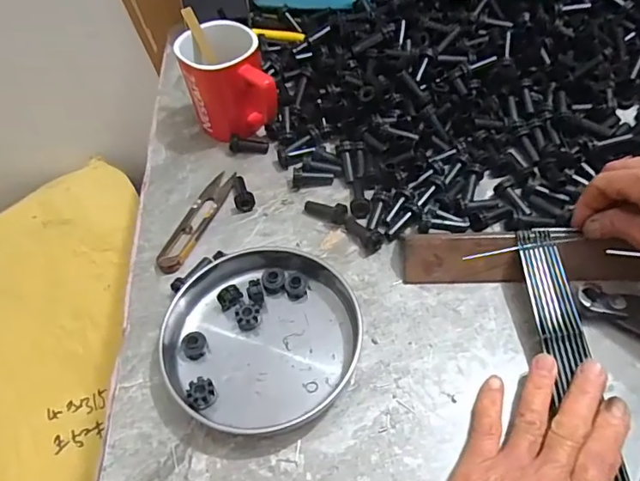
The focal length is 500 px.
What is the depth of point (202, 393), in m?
0.34
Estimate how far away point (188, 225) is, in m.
0.43
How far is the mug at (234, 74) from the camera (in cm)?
48.0
